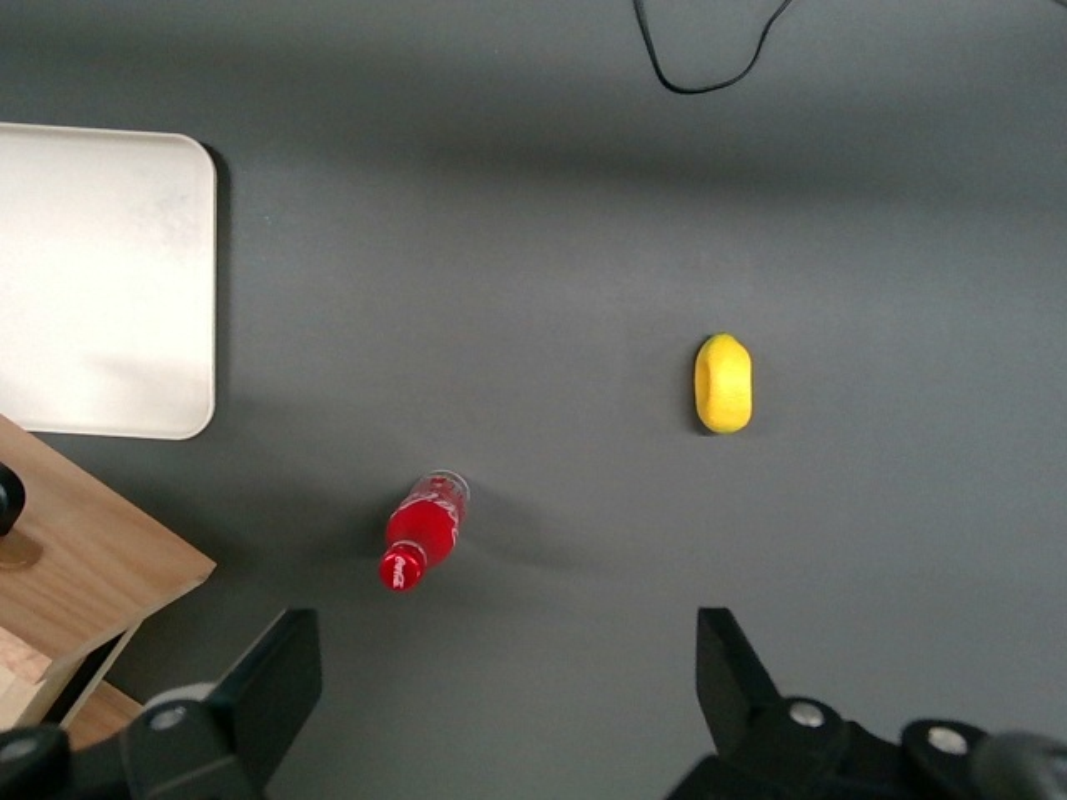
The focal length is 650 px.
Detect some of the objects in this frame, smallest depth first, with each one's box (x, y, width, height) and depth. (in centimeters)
1. red bottle: [378, 470, 92, 122]; 45.8 cm
2. yellow oval object: [694, 333, 58, 100]; 54.1 cm
3. white tray: [0, 123, 215, 317]; 57.2 cm

